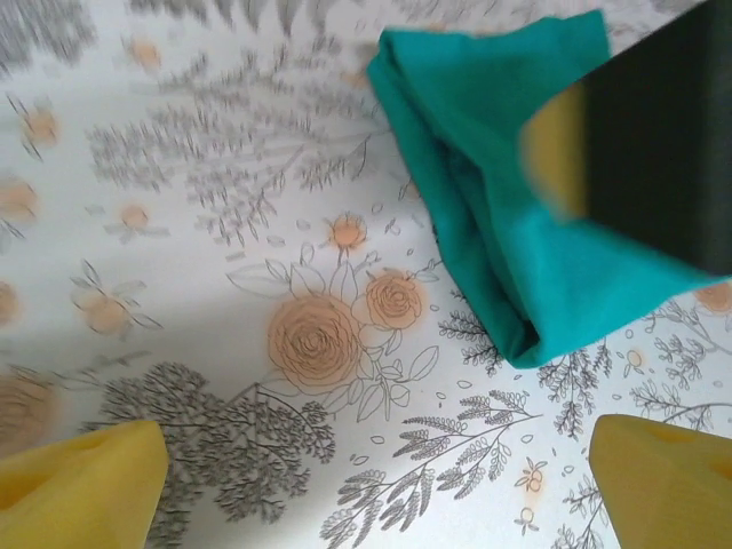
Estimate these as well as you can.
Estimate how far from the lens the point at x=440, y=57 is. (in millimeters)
235 mm
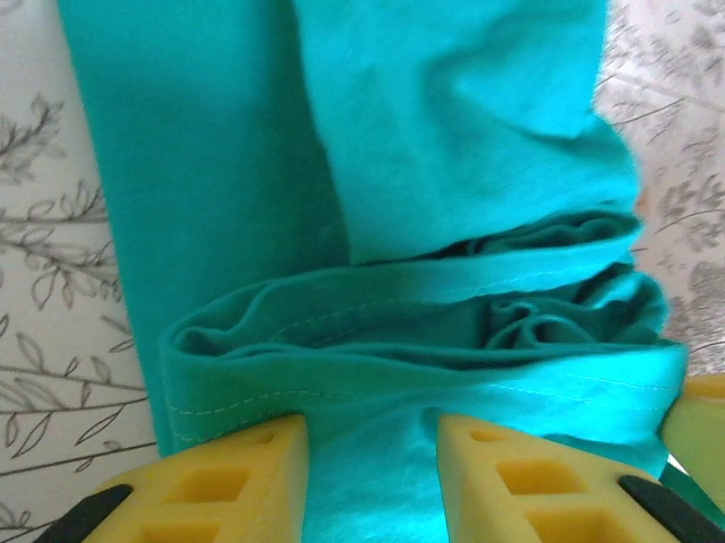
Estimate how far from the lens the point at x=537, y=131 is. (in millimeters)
92 mm
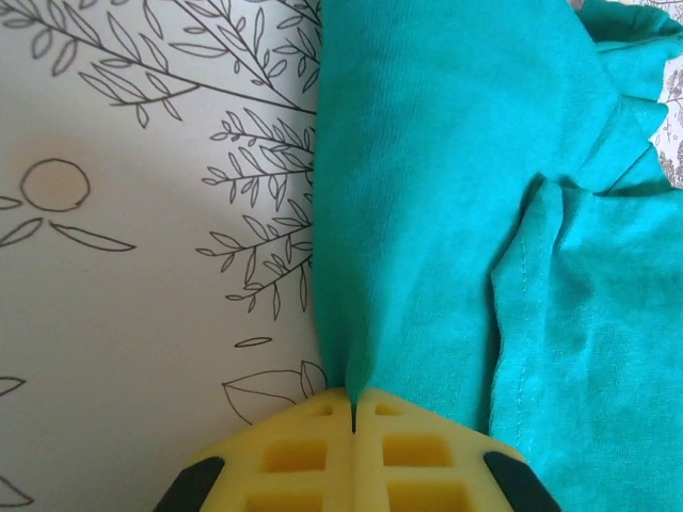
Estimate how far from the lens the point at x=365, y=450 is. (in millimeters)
66 mm
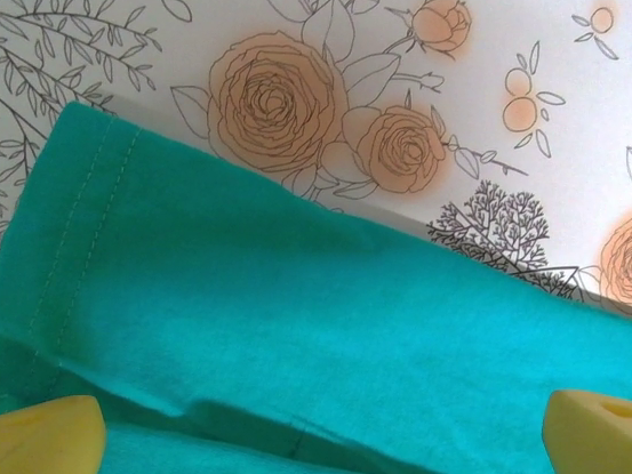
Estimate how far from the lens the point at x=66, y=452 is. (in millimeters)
81 mm
